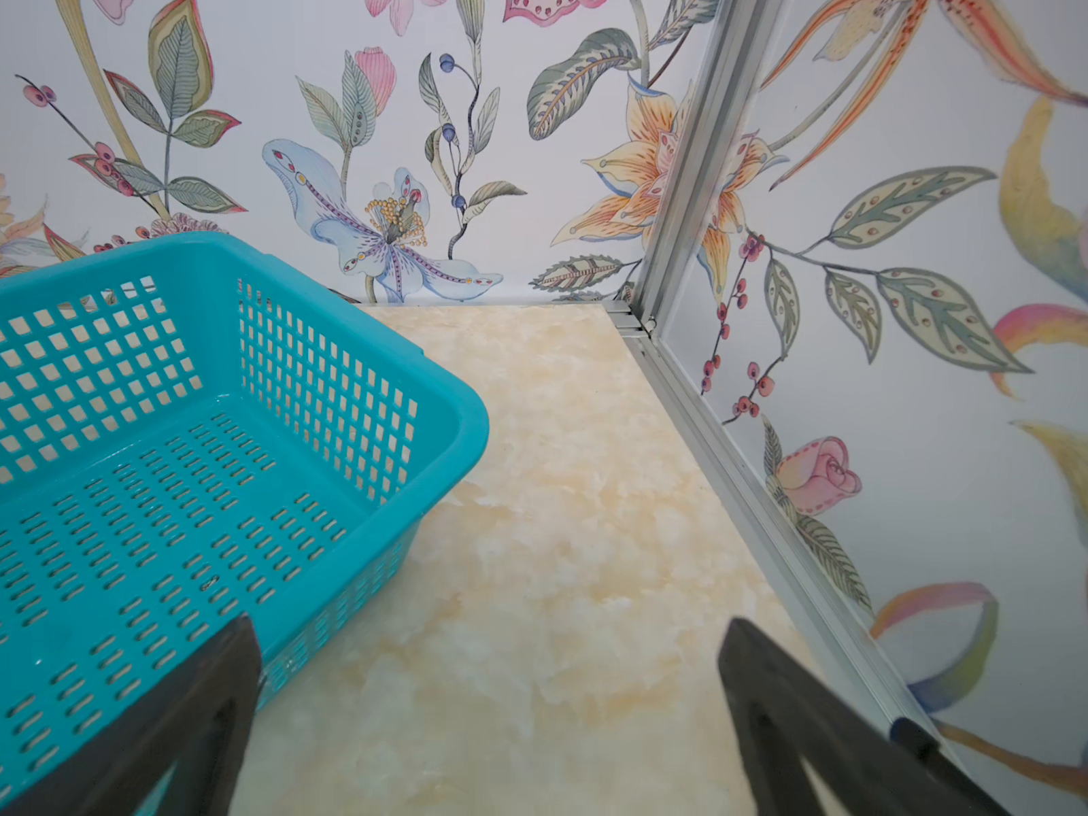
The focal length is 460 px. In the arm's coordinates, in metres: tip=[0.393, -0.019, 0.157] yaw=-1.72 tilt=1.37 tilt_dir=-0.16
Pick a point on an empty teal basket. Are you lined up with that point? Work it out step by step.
Empty teal basket: pixel (474, 424)
Where the gripper would land if it went straight down: below the picture
Error right in the picture ≈ -0.008 m
Error up in the picture ≈ 0.101 m
Picture right, in the arm's axes = (cos(yaw), sin(yaw)) = (cos(-1.72), sin(-1.72)) = (-0.149, -0.989)
Picture up, in the arm's axes = (-sin(yaw), cos(yaw)) = (0.989, -0.149)
Move = error right × picture right + error up × picture up = -0.008 × (-0.149, -0.989) + 0.101 × (0.989, -0.149) = (0.101, -0.007) m
New position = tip + move = (0.393, -0.019) + (0.101, -0.007) = (0.494, -0.026) m
Distance to move = √(0.101² + (-0.007)²) = 0.101 m
Lined up (within 0.02 m)? 0.101 ≥ 0.02, so no
